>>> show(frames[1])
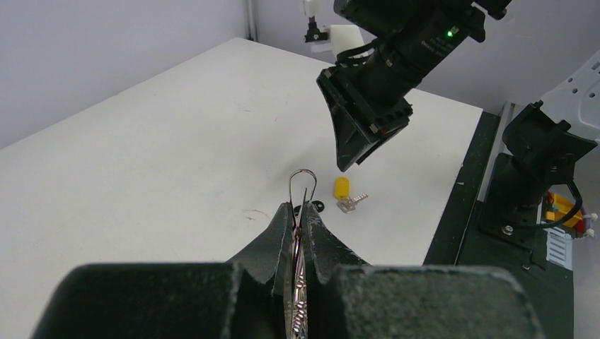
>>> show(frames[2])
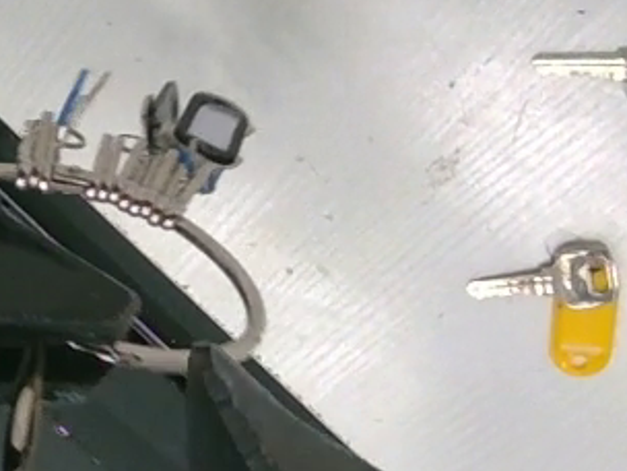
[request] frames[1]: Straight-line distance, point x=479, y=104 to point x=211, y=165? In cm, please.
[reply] 62.0
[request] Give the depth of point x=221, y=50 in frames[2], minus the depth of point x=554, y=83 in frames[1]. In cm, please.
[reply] -25.5
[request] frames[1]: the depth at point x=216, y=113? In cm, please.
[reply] 62.7
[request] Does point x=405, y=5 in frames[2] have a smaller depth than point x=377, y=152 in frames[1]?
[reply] yep
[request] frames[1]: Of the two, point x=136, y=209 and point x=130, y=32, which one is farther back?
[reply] point x=130, y=32
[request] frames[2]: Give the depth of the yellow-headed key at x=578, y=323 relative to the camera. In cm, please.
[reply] 38.3
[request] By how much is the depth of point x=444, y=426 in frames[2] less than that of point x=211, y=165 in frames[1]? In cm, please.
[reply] 11.3
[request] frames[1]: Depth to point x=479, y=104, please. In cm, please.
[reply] 71.5
